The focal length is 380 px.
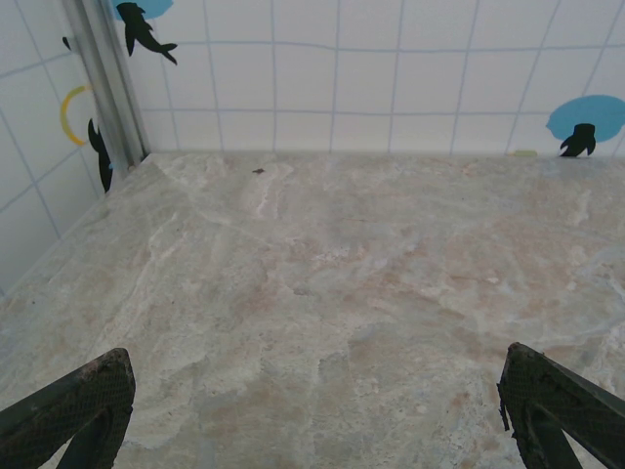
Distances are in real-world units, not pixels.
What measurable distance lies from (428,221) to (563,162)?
21.0cm

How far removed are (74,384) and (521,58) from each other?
1.644ft

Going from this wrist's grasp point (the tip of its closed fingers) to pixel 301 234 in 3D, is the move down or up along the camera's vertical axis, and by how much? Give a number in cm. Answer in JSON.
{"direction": "up", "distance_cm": 3.5}

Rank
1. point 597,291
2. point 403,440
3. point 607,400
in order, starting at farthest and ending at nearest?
point 597,291, point 403,440, point 607,400

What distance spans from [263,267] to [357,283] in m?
0.07

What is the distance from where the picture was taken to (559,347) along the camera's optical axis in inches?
9.09

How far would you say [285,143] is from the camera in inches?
19.76

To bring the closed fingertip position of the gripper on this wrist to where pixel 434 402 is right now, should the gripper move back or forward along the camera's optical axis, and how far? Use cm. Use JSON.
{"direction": "forward", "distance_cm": 11.0}

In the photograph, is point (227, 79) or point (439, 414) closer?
point (439, 414)

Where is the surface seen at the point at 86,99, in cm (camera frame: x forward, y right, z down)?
(43.6, -25.9, -15.8)

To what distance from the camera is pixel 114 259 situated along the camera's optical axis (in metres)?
0.31

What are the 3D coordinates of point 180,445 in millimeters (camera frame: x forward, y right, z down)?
(191, -66, 105)

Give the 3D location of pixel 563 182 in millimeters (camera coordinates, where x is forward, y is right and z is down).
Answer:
(392, 262, -56)

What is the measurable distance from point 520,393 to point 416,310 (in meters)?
0.17

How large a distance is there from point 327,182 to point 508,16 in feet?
0.85

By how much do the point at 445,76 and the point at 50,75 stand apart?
42.2cm

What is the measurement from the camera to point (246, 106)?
1.565 ft

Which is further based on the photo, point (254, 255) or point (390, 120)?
point (390, 120)

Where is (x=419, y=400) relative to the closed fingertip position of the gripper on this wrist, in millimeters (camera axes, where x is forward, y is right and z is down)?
(111, 57, 56)

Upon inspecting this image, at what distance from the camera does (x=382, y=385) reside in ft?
0.70

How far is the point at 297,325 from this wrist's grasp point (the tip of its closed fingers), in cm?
15.8

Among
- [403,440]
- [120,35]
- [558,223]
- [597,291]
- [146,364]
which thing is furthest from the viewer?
[120,35]

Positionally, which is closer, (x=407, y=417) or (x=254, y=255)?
(x=407, y=417)

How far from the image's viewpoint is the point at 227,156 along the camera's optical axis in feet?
1.51

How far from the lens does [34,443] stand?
0.208 feet

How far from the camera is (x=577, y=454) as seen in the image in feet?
0.60

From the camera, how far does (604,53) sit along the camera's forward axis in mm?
412
